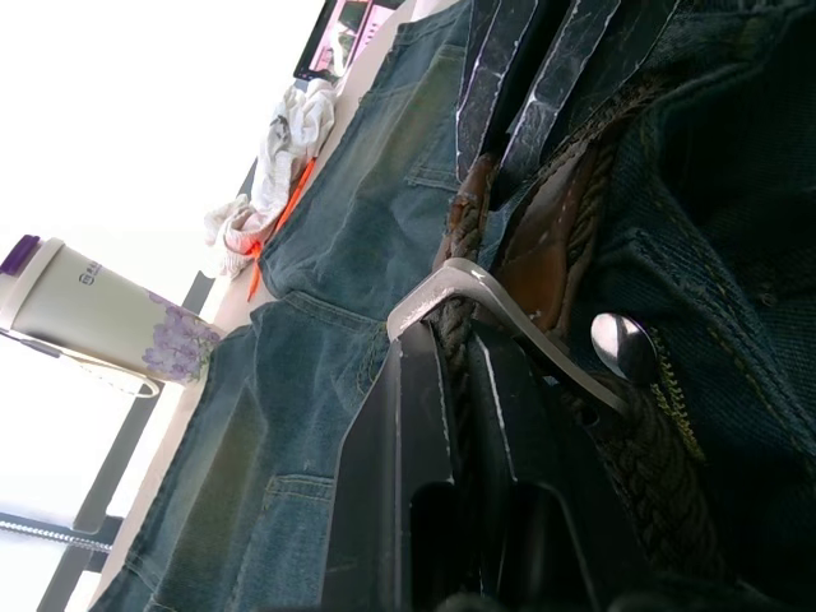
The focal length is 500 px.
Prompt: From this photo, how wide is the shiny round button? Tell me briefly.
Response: Probably around 1.1 cm.

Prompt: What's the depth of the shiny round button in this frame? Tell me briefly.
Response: Looks like 10.3 cm.

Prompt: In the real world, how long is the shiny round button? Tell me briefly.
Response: It measures roughly 1.7 cm.

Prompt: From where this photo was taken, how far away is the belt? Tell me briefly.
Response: Its depth is about 10.3 cm.

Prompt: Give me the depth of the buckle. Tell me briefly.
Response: Estimated at 8.9 cm.

